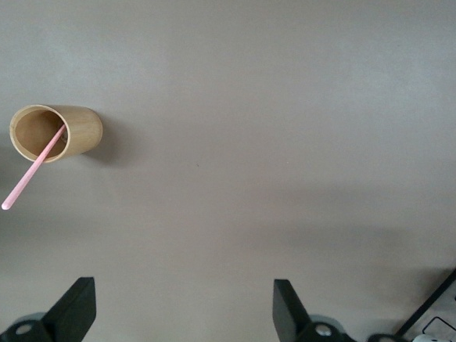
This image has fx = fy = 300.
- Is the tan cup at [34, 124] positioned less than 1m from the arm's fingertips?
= Yes
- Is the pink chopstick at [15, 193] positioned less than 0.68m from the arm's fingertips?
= Yes
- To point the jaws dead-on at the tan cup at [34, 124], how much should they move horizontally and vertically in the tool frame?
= Left by 0.245m and up by 0.103m
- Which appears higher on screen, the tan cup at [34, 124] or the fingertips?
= The tan cup at [34, 124]
